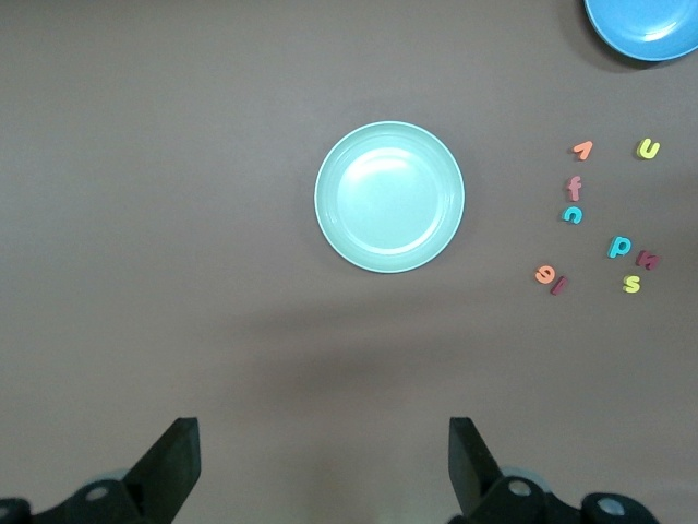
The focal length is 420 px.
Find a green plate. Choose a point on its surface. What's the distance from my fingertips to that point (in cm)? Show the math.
Where the fingertips would meet: at (325, 426), depth ≈ 16.4 cm
Green plate: at (388, 197), depth ≈ 57.2 cm
Ahead = object depth − fingertip depth = 57.2 − 16.4 = 40.8 cm
Right of the fingertips ≈ 6.0 cm
Down from the fingertips ≈ -15.7 cm
Total distance = √(ahead² + right² + down²) = √(40.8² + 6.0² + (-15.7)²) = 44.1 cm
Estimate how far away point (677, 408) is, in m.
0.633
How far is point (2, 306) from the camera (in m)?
0.594
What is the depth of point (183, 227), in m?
0.581
